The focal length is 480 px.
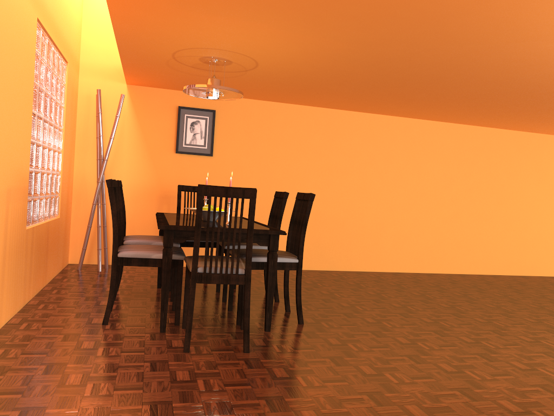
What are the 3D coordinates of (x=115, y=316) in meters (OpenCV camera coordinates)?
(-0.95, 0.63, 2.82)

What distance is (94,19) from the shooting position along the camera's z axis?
4.43m

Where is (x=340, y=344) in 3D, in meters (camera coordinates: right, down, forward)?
(0.34, 0.73, 2.56)

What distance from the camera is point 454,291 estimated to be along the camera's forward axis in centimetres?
439

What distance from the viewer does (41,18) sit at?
9.56 ft

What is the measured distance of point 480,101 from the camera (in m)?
4.21

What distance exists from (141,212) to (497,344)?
10.7 ft

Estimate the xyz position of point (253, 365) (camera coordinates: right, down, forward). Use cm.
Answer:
(-11, 71, 217)

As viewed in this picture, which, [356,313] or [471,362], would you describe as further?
[356,313]

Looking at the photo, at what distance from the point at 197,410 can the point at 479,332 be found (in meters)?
2.03

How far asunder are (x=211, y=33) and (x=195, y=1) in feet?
1.56

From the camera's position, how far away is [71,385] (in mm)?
1830

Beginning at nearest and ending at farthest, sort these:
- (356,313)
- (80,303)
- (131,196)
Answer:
(80,303) → (356,313) → (131,196)

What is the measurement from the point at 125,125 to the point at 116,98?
0.87ft

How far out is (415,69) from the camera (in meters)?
3.35

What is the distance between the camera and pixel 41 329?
249cm

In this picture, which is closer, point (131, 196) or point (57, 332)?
point (57, 332)

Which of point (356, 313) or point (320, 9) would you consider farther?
point (356, 313)

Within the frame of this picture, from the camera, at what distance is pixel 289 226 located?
10.4 feet

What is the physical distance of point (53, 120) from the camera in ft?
11.4

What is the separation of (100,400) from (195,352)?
2.04ft

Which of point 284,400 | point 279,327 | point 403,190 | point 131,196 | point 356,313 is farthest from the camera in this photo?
point 403,190

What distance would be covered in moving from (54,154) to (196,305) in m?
1.61
